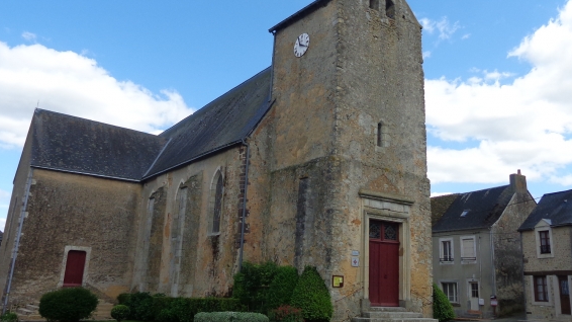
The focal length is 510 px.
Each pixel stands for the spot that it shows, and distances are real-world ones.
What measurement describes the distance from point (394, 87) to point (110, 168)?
1390 cm

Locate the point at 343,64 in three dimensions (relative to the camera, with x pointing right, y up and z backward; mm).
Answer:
(1682, 2841, -14976)

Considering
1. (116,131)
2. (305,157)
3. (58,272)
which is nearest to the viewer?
(305,157)

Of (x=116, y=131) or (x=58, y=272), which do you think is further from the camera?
(x=116, y=131)

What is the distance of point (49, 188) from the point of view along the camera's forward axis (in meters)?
21.7

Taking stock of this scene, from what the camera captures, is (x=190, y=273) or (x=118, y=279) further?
(x=118, y=279)

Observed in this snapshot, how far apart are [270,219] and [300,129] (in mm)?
2890

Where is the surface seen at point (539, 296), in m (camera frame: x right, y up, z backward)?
(12.42, -6.61, -24.98)

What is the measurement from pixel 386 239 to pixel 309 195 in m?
2.73

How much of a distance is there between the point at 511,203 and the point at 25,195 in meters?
24.8

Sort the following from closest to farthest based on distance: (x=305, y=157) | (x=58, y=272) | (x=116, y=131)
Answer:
(x=305, y=157), (x=58, y=272), (x=116, y=131)

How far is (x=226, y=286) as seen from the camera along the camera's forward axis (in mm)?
15414

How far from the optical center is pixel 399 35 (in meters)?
16.9

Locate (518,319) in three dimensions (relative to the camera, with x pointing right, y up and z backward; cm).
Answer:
(1161, -788, -2546)

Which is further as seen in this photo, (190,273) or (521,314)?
(521,314)

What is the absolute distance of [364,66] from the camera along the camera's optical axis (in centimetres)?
1554

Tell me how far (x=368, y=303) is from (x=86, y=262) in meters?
13.4

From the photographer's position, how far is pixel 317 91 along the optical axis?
15.4 meters

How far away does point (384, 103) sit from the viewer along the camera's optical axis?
15794mm

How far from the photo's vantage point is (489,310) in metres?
27.0

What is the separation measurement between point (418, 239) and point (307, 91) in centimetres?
565

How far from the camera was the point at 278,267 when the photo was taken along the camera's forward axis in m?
14.3

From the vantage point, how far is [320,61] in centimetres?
1563
